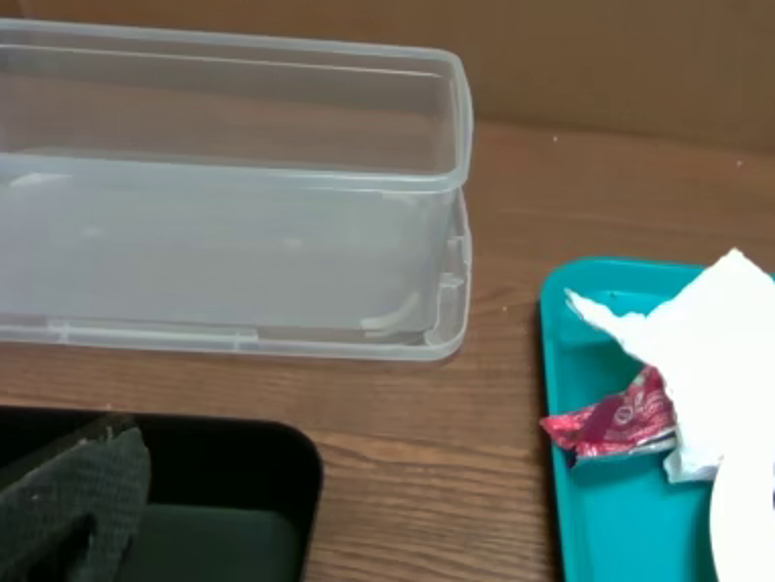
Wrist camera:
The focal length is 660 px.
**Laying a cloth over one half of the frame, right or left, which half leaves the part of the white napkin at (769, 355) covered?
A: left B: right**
B: right

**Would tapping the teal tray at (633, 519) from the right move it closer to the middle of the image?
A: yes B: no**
A: yes

